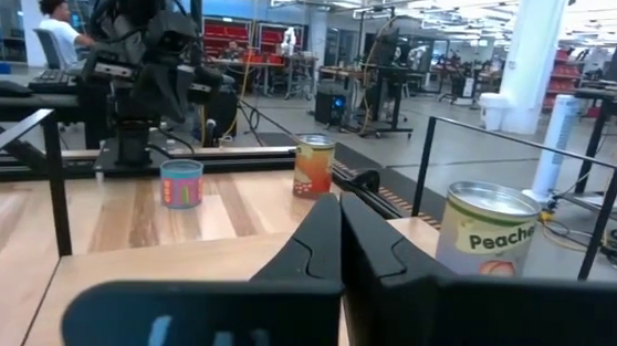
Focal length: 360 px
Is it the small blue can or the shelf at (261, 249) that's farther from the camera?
Probably the small blue can.
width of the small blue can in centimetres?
Roughly 5.9 cm.
